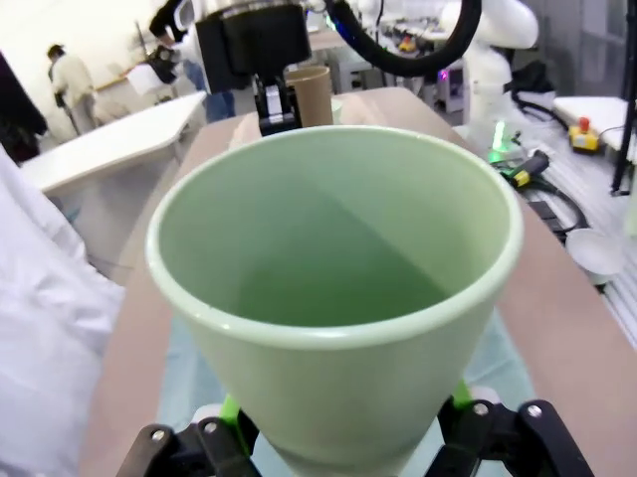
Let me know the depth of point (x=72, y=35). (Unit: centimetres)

Roughly 320.7 centimeters from the viewpoint.

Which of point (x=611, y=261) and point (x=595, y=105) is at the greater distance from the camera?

I think point (x=595, y=105).

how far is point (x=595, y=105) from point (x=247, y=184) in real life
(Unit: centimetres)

I'd say 136.1 centimeters.

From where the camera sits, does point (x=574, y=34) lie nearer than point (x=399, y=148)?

Nope.

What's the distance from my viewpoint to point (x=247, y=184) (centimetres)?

The camera is 10.6 centimeters from point (x=247, y=184).

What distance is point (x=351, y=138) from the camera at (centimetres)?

I'd estimate 10.7 centimeters.

